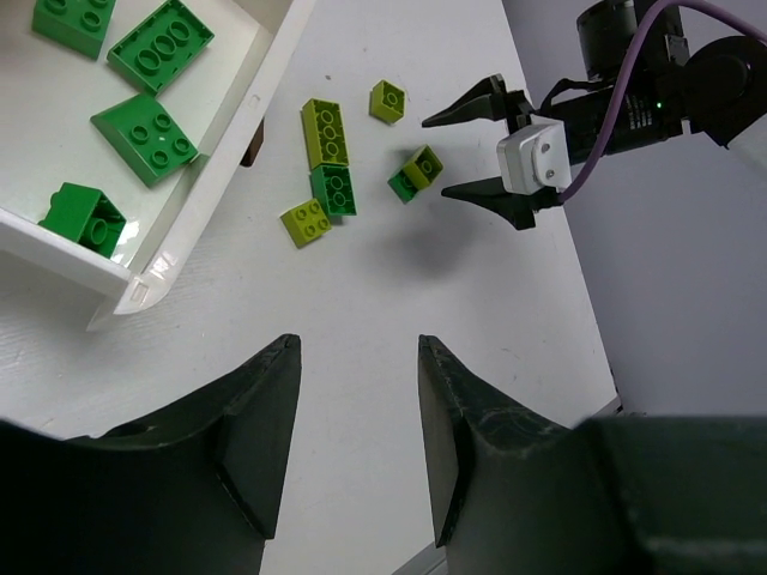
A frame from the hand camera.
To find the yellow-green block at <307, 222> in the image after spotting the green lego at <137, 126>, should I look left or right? Right
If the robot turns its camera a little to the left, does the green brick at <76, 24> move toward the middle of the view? Yes
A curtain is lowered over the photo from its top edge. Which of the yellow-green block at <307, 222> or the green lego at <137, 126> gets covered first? The green lego
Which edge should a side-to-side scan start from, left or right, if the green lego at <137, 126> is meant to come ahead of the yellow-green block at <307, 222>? Left
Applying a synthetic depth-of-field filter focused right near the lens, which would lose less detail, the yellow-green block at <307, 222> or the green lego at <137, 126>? The green lego
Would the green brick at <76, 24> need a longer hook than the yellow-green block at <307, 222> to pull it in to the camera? No
